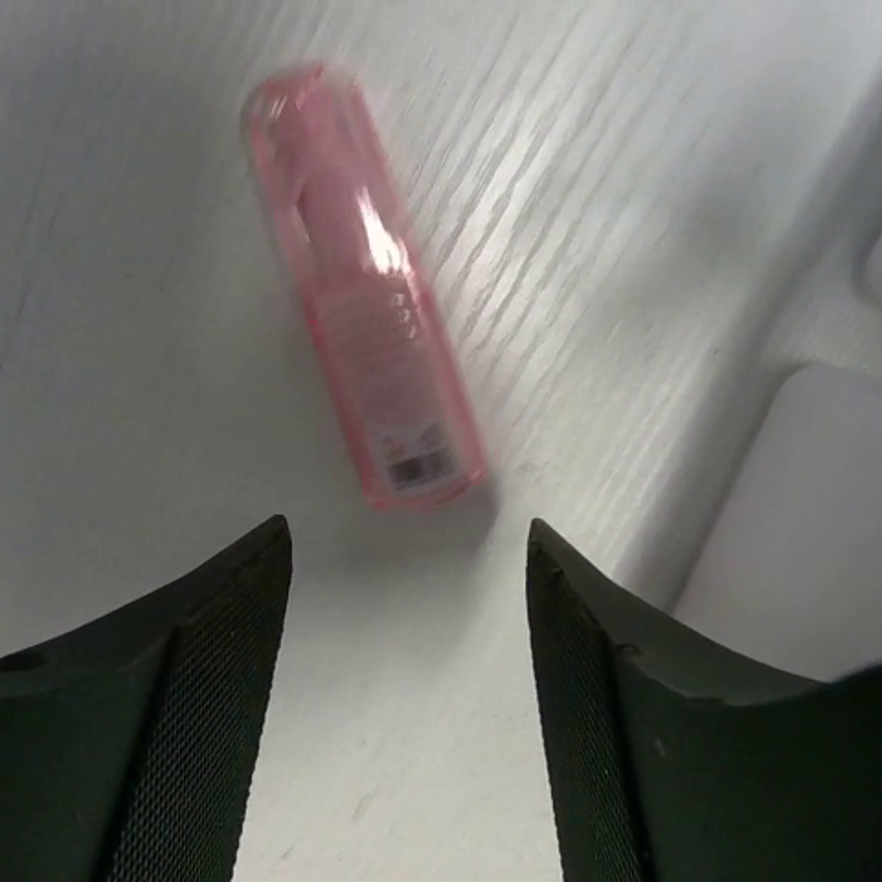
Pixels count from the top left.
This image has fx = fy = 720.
Q: Report the depth value at the pink highlighter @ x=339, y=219. Tell me briefly.
A: Approximately 140 mm.
Q: lateral delta fingertips to the pink highlighter
Tell me briefly.
A: Probably 13 mm left.
